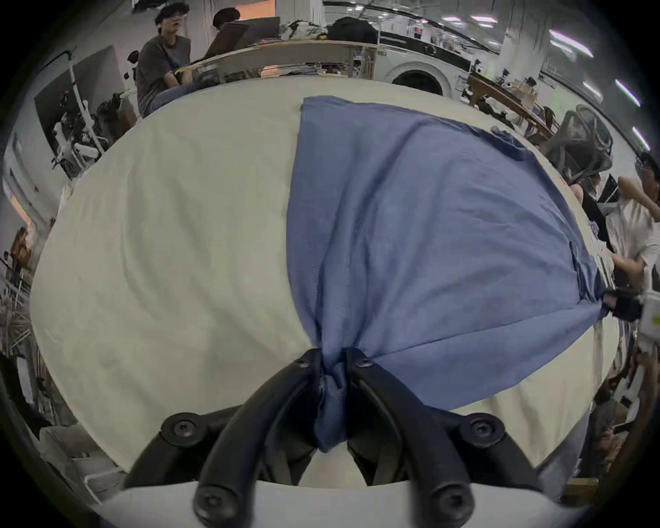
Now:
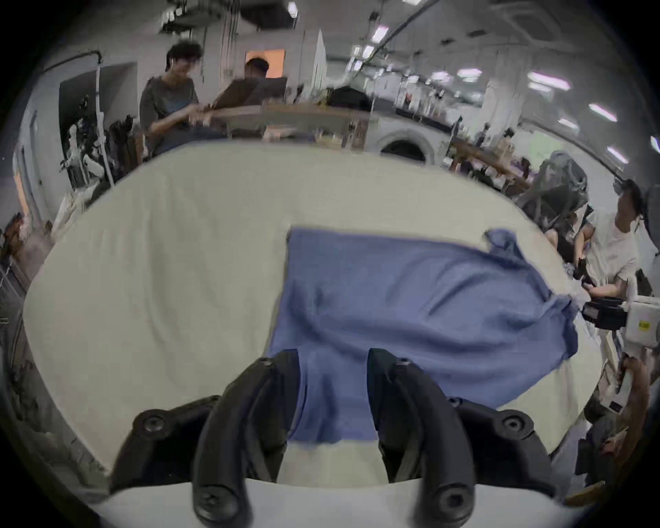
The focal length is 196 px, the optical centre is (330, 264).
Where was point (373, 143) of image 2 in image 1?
[383, 76]
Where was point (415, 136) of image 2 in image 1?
[429, 69]
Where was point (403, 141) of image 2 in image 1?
[415, 73]
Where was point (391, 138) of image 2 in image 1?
[402, 70]
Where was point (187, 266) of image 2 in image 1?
[168, 195]
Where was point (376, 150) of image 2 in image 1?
[386, 81]
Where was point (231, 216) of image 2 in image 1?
[220, 138]
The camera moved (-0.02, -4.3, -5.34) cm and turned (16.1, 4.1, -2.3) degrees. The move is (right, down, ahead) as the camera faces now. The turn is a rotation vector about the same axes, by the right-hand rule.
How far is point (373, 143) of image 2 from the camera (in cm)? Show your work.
Match in image 1: (383, 76)
Lens distortion: too large to triangulate
Depth by eye ≈ 106.4 cm
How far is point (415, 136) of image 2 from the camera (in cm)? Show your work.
Match in image 1: (429, 69)
Lens distortion: too large to triangulate
Depth by eye ≈ 100.2 cm
